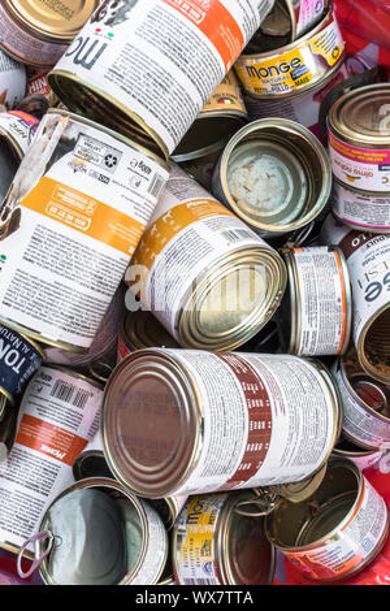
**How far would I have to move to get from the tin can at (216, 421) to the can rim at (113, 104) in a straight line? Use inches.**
The straight-line distance between the tin can at (216, 421) and the can rim at (113, 104) is 6.5 inches.

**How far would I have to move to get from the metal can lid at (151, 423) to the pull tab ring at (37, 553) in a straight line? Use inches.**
The straight-line distance between the metal can lid at (151, 423) and the pull tab ring at (37, 553) is 4.1 inches.

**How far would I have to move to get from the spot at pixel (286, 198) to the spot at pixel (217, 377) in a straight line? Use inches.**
The straight-line distance between the spot at pixel (286, 198) and the spot at pixel (217, 377) is 6.7 inches.

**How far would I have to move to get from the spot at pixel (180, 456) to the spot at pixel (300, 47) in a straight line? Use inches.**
The straight-line distance between the spot at pixel (180, 456) and the spot at pixel (300, 47) is 9.8 inches.

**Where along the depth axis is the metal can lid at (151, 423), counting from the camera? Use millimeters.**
The range from the camera to the metal can lid at (151, 423) is 523 millimeters.

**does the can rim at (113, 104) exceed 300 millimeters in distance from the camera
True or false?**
True

